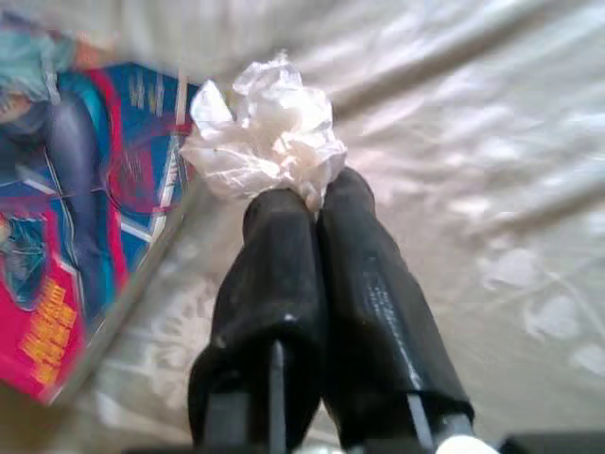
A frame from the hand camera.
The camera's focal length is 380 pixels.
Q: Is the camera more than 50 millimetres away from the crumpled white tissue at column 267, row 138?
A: yes
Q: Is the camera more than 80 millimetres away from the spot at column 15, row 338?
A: yes
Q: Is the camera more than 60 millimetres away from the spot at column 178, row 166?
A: yes
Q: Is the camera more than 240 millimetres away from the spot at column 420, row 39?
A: no
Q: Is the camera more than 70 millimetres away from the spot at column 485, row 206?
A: yes
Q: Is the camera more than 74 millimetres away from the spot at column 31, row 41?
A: yes
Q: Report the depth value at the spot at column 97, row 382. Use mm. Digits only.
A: 144
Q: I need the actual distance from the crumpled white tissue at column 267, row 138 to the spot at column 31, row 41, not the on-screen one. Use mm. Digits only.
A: 144
